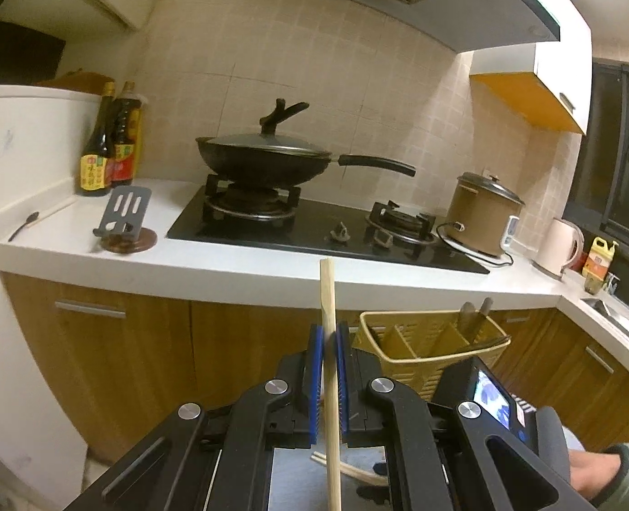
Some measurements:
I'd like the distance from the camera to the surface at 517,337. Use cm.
68.5 cm
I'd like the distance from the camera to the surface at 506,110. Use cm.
96.5 cm
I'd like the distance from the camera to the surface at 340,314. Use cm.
42.6 cm
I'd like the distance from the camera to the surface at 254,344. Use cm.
42.5 cm
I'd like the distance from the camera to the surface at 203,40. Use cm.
63.4 cm
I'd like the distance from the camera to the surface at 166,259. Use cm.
33.7 cm
